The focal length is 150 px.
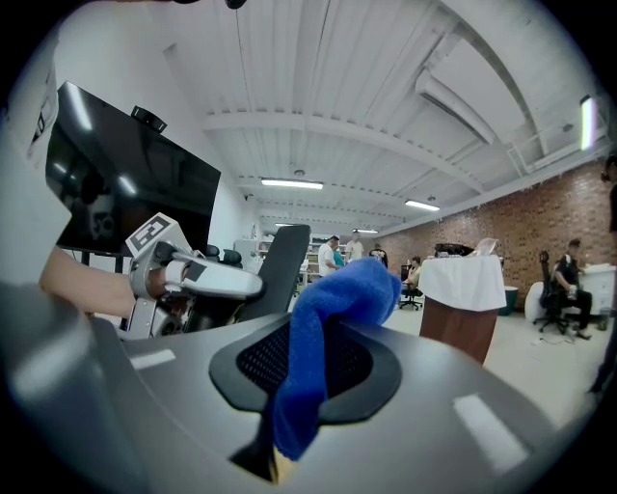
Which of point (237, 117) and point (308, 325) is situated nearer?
point (308, 325)

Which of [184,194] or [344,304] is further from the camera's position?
[184,194]

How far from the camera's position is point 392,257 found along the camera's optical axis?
17.137ft

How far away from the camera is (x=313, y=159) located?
2.505 metres

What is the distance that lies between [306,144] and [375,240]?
4614 mm

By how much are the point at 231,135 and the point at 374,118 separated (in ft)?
6.979

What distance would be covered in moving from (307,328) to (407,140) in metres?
2.797

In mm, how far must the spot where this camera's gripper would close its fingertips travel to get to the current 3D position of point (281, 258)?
76

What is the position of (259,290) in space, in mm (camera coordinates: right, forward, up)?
(-50, 137, -47)

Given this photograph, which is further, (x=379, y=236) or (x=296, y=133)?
(x=379, y=236)

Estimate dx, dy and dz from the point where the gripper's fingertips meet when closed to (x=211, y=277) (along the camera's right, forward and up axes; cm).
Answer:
(-8.7, 1.6, 2.0)

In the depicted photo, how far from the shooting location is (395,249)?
514.5 cm

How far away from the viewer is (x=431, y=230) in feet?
12.308

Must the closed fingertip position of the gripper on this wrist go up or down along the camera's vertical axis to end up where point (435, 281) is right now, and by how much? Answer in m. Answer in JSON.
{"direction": "down", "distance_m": 0.134}

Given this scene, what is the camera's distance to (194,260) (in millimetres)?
125

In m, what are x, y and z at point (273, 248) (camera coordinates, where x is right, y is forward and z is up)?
(-0.046, 0.180, -0.006)

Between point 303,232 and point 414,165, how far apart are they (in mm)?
3274

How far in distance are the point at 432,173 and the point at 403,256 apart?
319.4cm

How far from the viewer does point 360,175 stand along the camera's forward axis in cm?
287.4

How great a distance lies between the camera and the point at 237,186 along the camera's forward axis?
3.156 metres

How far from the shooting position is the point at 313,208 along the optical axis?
4.660m

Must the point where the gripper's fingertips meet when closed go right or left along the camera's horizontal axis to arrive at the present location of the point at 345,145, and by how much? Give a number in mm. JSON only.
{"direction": "right", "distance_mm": 594}

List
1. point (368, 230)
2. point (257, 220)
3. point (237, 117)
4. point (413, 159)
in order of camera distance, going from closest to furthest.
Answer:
point (237, 117) → point (413, 159) → point (257, 220) → point (368, 230)

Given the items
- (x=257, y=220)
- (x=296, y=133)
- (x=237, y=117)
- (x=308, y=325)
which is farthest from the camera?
(x=257, y=220)

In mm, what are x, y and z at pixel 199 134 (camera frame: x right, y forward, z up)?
(-1521, 1427, 1495)

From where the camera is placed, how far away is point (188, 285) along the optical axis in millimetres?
112

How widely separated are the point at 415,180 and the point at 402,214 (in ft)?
7.048
